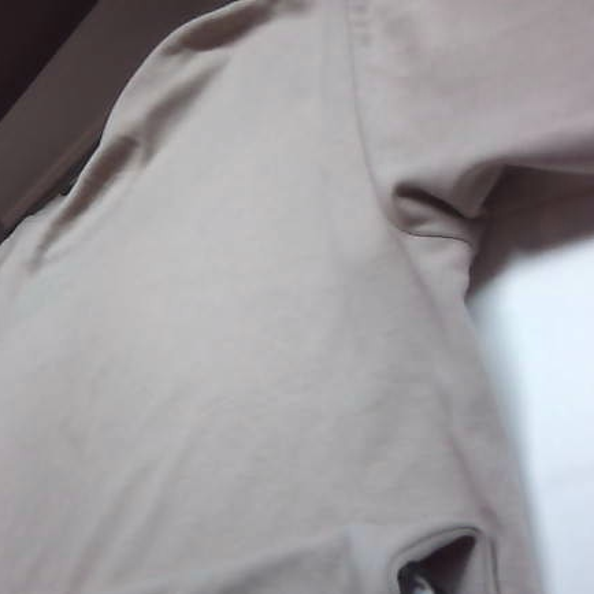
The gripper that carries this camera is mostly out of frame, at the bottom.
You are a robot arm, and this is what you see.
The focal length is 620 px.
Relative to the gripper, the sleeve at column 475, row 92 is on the right.
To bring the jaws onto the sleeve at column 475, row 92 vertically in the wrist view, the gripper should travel 35 mm up.
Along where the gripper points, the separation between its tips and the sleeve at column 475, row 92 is 182 mm.
